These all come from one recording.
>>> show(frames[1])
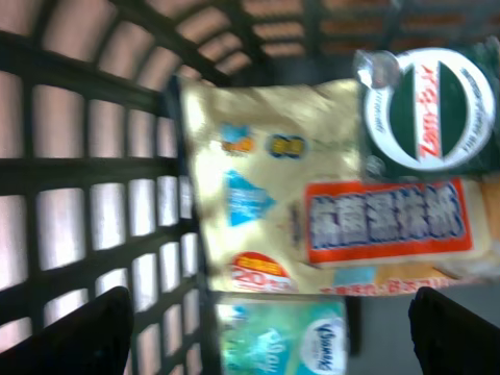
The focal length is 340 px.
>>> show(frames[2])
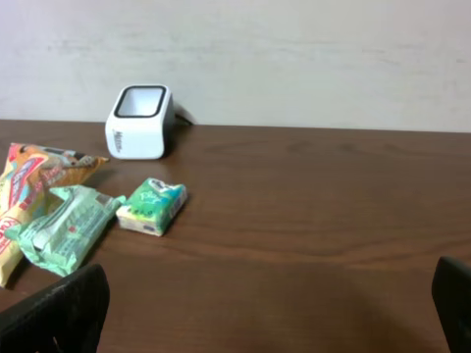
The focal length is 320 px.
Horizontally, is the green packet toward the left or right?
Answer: left
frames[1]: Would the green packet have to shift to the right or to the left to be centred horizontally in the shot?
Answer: left
